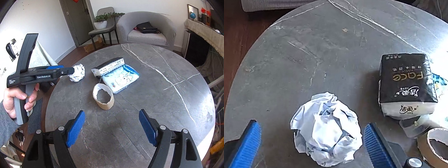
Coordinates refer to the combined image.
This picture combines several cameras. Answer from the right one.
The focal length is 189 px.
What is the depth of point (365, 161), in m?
0.143
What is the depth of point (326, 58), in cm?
21.4
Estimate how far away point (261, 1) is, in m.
0.932
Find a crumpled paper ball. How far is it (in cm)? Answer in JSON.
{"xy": [326, 128], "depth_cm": 12.2}
